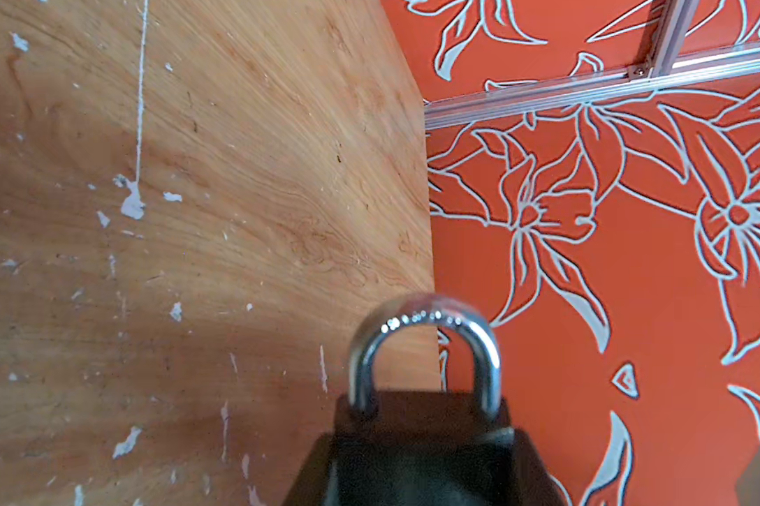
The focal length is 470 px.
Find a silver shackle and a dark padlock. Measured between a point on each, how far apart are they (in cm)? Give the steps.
Silver shackle: pixel (413, 310), depth ≈ 7.9 cm
Dark padlock: pixel (422, 444), depth ≈ 8.1 cm
Gap across the image ≈ 2.2 cm
Depth gap = 8.1 − 7.9 = 0.2 cm
Total distance = √(gap across the image² + depth gap²) = √(2.2² + 0.2²) = 2.2 cm
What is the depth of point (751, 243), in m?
0.675
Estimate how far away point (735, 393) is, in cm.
62.0
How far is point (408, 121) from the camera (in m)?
0.670
